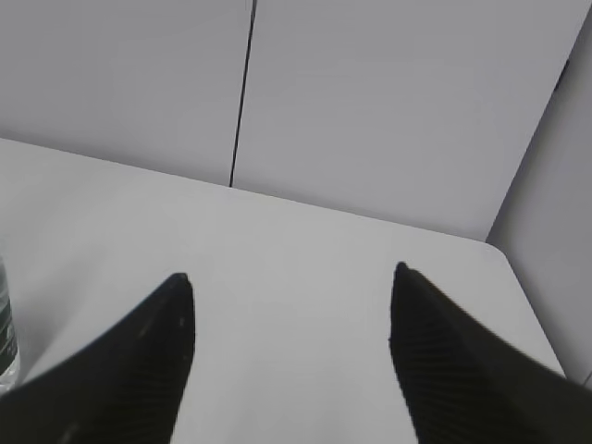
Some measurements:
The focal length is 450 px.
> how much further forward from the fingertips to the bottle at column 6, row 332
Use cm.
About 15.2cm.
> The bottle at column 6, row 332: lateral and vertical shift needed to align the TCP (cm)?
Left 19.2cm, down 13.4cm.
